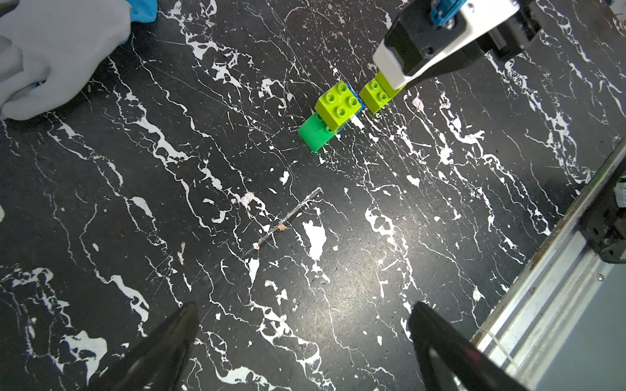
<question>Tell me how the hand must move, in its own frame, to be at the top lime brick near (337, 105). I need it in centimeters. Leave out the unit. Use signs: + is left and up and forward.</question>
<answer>[-3.0, +6.3, +16.0]</answer>
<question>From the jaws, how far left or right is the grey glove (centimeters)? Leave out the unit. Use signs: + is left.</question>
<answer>+22.9</answer>
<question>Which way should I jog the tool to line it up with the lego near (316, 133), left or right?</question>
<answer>right</answer>
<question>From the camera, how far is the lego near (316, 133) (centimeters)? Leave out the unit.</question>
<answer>24.2</answer>
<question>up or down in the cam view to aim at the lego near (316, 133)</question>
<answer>up</answer>
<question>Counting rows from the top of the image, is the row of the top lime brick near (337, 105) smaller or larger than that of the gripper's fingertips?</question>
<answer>smaller</answer>
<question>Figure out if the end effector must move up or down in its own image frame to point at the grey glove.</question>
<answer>up</answer>
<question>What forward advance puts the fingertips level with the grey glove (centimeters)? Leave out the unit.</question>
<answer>17.8</answer>
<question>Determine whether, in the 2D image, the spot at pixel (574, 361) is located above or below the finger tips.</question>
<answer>below</answer>
